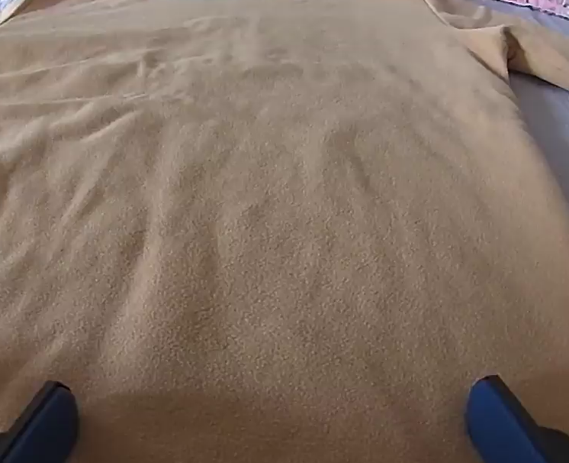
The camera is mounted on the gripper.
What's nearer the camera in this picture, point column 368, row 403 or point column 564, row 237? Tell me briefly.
Looks like point column 368, row 403.

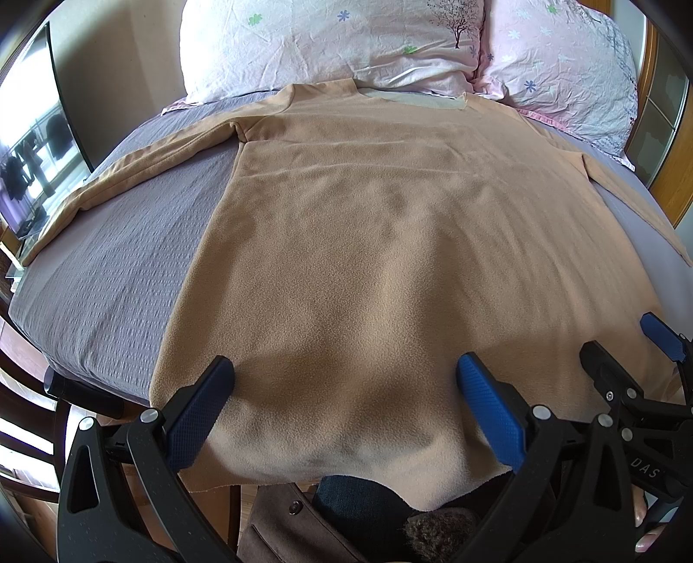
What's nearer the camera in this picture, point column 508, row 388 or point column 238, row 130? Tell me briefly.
Looks like point column 508, row 388.

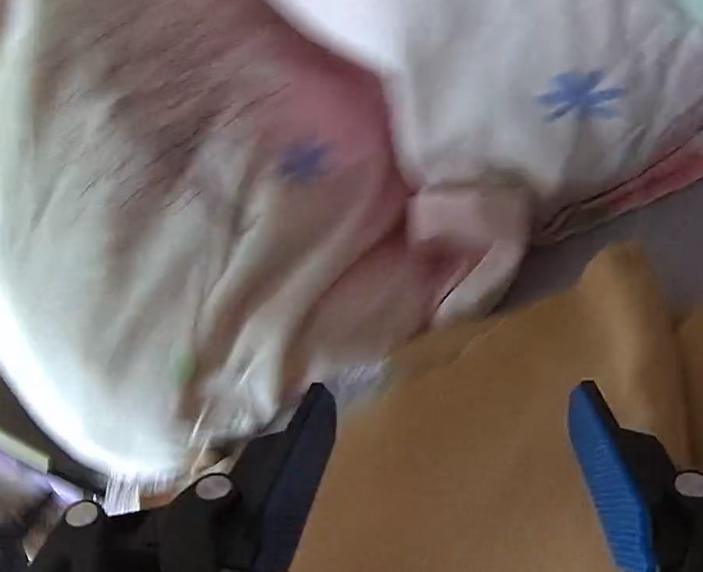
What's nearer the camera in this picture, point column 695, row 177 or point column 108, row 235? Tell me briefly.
Looks like point column 695, row 177.

